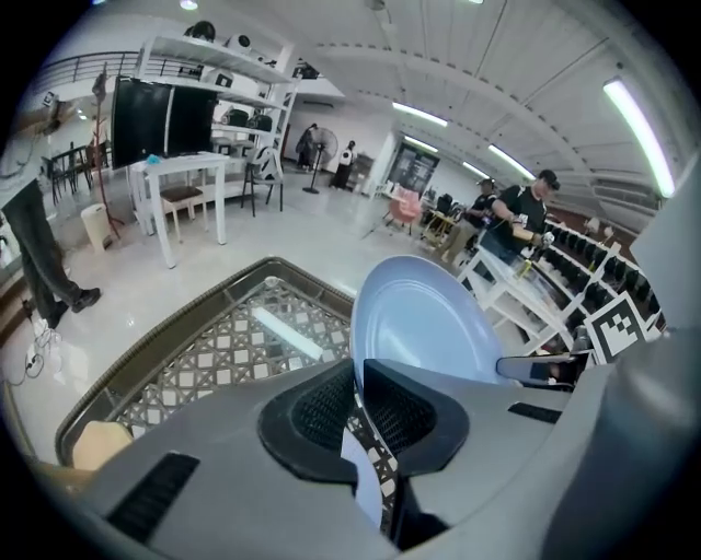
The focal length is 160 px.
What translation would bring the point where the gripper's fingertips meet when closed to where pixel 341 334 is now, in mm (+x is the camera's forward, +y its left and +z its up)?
(214, 37, -59)

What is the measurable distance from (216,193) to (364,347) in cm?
155.2

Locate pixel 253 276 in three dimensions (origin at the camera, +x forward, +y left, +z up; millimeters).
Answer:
(336, 227, 5)

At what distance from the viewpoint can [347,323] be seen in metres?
0.350

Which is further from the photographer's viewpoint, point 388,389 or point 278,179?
point 278,179

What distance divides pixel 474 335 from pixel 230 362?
1.121 feet

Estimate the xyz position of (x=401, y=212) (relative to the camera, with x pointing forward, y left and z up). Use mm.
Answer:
(3115, -916, 1316)

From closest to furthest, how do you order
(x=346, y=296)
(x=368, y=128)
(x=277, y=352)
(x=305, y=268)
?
(x=277, y=352), (x=346, y=296), (x=305, y=268), (x=368, y=128)

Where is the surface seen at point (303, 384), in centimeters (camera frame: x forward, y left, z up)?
(7.2, 2.5, -5.2)

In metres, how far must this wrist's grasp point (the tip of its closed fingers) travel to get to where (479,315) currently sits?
0.157

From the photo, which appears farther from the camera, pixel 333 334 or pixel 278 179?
pixel 278 179

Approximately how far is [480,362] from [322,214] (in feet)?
9.009

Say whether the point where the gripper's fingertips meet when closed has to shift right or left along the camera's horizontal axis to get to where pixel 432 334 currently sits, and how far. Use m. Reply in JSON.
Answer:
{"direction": "right", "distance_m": 0.071}

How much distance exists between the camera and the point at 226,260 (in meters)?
1.143

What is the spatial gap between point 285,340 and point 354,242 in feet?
6.564

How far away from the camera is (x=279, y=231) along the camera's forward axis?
1754mm

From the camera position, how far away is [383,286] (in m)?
0.153

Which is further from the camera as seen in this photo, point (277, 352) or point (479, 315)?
point (277, 352)

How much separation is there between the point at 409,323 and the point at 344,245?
6.297ft

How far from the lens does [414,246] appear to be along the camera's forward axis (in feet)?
9.558

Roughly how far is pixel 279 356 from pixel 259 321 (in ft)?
0.260

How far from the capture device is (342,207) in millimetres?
3272

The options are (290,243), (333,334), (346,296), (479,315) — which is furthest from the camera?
(290,243)

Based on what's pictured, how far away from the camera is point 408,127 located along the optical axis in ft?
13.119

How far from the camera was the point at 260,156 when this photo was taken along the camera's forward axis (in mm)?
1494

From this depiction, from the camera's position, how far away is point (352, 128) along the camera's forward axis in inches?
156.32

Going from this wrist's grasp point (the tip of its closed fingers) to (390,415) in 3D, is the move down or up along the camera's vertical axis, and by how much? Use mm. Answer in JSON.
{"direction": "down", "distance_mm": 18}
